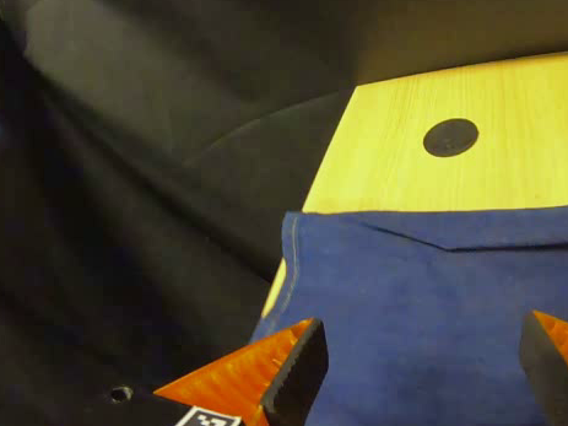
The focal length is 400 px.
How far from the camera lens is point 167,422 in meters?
0.087

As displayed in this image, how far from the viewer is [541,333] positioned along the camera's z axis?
4.37 inches

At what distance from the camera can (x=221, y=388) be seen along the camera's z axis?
0.364ft

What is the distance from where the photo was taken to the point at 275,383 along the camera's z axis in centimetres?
11.2

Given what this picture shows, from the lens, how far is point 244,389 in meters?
0.110

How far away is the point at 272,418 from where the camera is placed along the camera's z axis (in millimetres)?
102
